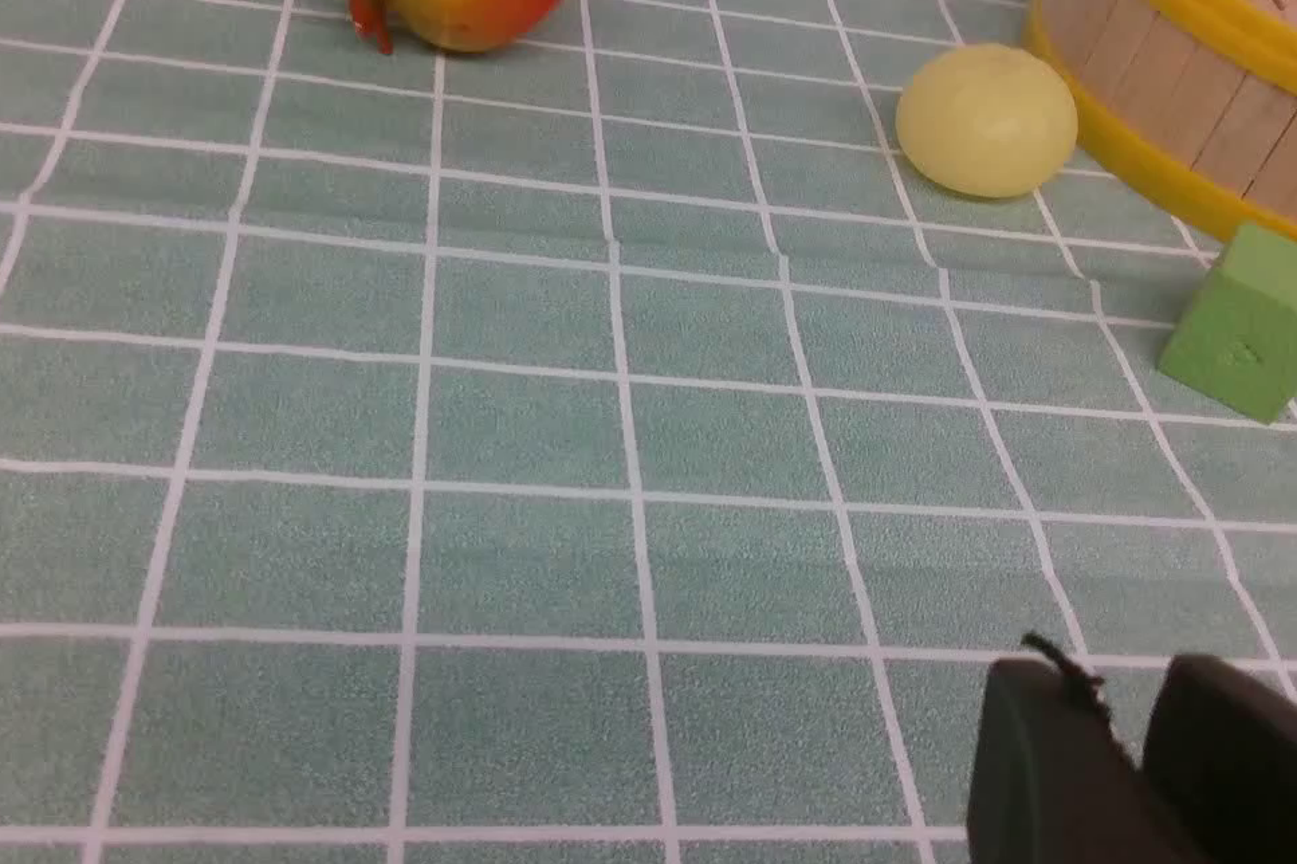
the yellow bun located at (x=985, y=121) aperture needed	6 centimetres.
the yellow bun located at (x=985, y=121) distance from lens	37 centimetres.
